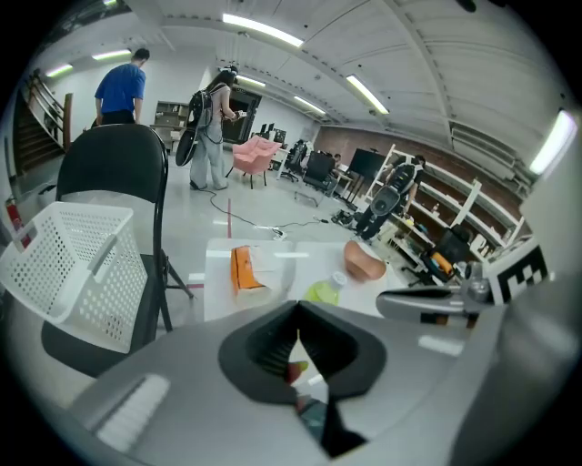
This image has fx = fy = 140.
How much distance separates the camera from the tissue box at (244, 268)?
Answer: ~0.33 m
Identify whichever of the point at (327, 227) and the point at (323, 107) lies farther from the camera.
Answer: The point at (323, 107)
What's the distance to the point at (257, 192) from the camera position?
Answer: ~2.14 m
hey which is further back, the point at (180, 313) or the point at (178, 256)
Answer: The point at (178, 256)
